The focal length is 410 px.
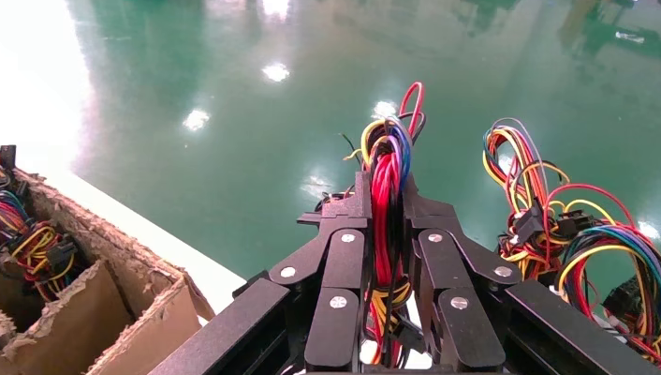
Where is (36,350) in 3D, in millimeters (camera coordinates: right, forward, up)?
(-241, 352, -133)

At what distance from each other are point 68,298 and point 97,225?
0.215ft

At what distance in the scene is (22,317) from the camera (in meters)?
0.415

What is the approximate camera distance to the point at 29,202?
41.4cm

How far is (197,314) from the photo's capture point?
0.400 meters

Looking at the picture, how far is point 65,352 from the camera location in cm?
38.0

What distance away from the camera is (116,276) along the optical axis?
1.332 ft

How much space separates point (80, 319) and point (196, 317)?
99 mm

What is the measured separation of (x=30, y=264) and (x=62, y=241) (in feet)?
0.098

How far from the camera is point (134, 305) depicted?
423mm

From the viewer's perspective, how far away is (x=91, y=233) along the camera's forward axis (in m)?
0.390

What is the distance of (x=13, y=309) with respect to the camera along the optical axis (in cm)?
40.5

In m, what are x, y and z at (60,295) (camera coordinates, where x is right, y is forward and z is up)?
(-0.232, 0.368, -0.093)

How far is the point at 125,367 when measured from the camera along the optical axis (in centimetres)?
32.4

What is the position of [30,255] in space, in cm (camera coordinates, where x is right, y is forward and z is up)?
(-26.3, 37.6, -6.0)
